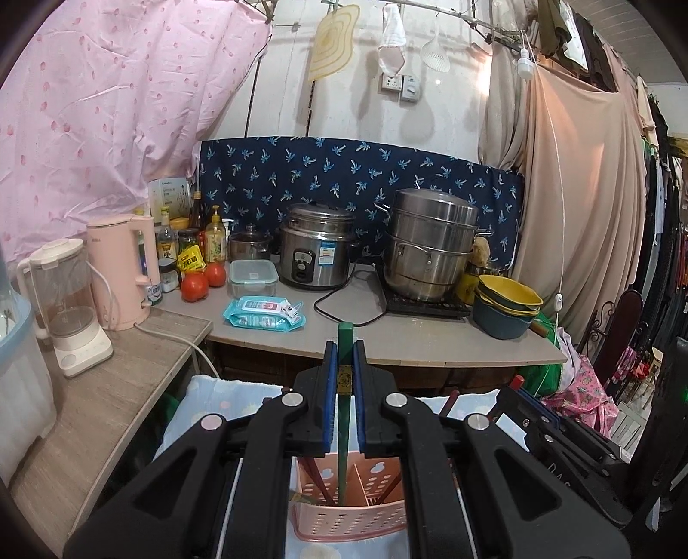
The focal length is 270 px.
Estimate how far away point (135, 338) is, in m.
0.43
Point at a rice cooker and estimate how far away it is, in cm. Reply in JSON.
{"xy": [318, 235], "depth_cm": 79.4}
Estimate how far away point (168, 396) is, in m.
0.39
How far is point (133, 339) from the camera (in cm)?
42.2
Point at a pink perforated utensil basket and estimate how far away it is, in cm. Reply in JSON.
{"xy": [361, 468], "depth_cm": 23.3}
